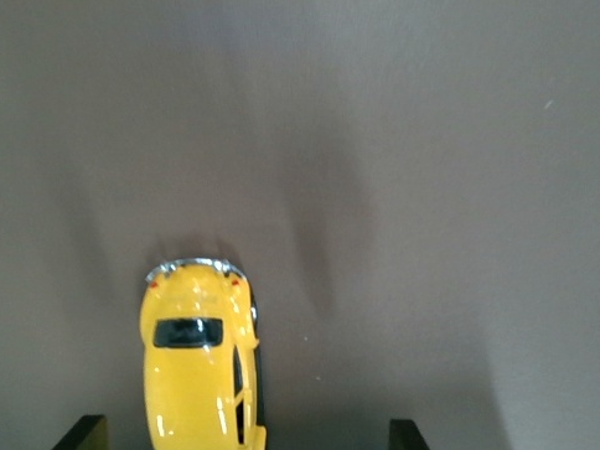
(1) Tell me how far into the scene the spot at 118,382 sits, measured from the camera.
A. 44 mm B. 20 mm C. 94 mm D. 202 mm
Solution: D
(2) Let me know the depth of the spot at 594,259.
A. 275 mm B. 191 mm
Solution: B
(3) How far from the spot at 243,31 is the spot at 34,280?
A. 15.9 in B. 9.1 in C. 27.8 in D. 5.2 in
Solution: D
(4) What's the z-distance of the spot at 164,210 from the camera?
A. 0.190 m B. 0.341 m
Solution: A
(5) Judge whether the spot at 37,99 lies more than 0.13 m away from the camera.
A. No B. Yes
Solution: B
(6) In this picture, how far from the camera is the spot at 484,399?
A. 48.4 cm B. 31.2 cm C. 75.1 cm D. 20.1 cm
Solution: D
